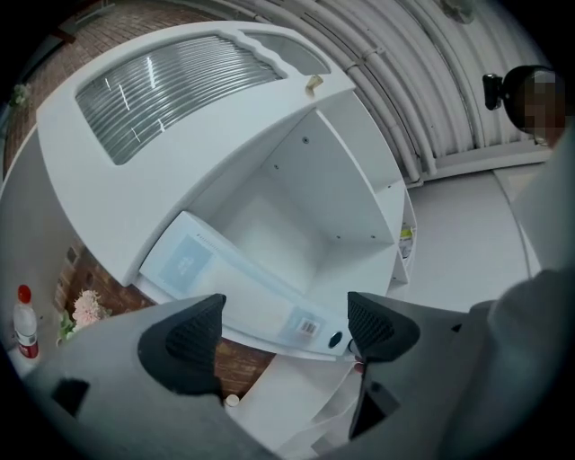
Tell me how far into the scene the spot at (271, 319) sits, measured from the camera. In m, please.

0.113

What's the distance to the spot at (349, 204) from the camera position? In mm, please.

309

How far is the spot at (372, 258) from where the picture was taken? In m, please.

0.343

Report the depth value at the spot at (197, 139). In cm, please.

8.0

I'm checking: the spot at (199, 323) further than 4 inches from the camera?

no

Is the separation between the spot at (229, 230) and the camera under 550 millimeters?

yes

